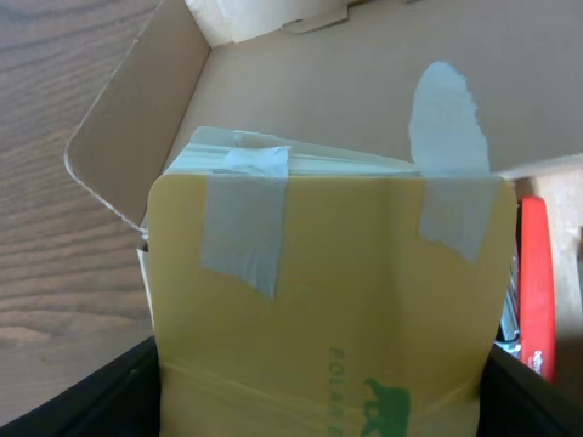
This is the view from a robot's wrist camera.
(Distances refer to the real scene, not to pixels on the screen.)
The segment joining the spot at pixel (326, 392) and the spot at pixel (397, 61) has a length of 0.125 m.
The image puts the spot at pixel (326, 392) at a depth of 0.076 m.
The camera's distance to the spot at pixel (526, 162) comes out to 0.098 m.
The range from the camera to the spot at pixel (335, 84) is 0.158 m.
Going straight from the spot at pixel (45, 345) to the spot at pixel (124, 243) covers 0.107 m.
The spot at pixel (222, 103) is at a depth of 0.185 m.
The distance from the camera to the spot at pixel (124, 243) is 0.271 m.
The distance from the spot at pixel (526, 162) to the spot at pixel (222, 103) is 0.133 m.
